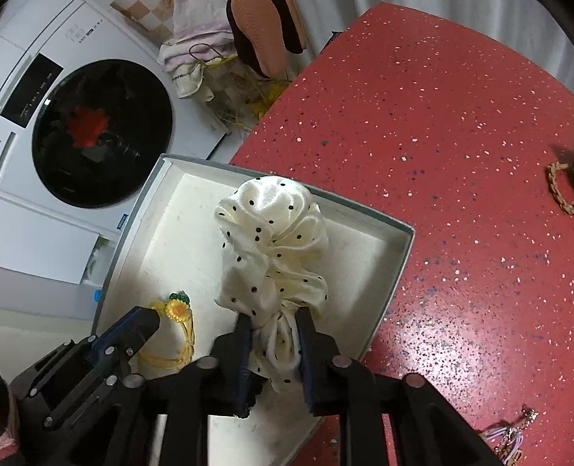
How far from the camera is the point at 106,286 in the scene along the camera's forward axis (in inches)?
7.10

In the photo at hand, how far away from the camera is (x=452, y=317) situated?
0.12 m

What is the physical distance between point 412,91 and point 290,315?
210mm

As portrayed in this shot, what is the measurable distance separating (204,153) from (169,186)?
81.0 cm

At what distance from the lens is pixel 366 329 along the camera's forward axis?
133 millimetres

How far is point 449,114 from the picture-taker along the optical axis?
15.6 cm

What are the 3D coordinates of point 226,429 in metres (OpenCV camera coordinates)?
(-0.043, 0.146, 0.136)

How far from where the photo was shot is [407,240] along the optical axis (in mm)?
119

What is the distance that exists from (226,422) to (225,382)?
0.12 meters

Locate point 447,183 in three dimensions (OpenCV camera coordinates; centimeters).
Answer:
(11.3, -3.7, 14.3)

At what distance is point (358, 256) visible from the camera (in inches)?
5.83

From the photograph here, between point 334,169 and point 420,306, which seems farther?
point 334,169

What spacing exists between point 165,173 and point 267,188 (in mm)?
135

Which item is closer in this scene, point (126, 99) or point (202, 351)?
point (202, 351)

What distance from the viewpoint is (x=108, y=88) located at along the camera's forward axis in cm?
47.7

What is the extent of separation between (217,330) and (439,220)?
0.562 feet

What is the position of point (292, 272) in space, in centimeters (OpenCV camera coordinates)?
(0.3, 1.9, 11.6)

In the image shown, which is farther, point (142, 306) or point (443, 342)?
point (142, 306)

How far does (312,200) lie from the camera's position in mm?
127

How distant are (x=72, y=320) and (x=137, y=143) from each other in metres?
0.61

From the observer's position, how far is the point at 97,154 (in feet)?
1.84

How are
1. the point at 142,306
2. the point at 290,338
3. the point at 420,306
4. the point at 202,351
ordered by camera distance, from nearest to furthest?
1. the point at 290,338
2. the point at 420,306
3. the point at 202,351
4. the point at 142,306

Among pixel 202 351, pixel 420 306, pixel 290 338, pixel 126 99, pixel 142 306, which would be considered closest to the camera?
pixel 290 338
